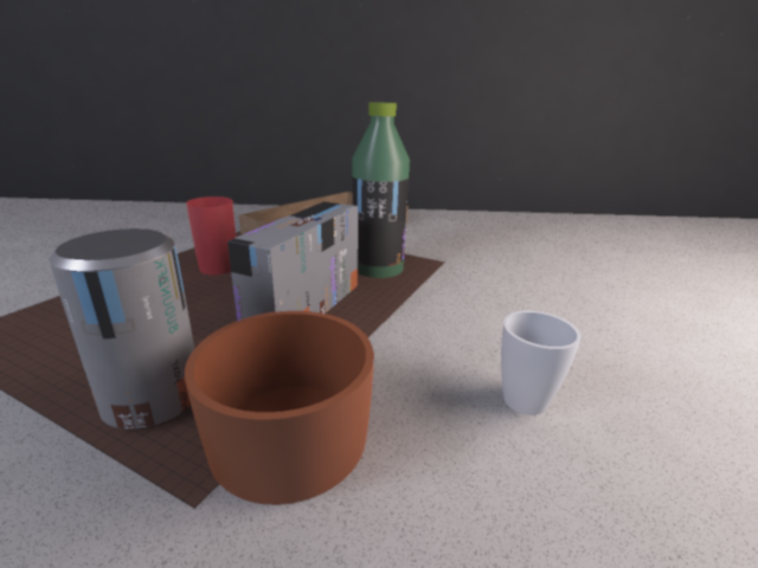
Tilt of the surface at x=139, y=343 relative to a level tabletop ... 90 degrees
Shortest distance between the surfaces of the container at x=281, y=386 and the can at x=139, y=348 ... 2.3 centimeters
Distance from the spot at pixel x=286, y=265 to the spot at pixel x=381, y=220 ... 17.0 centimeters
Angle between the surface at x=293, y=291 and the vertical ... 0 degrees
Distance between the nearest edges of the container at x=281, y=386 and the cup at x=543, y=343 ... 9.6 centimeters
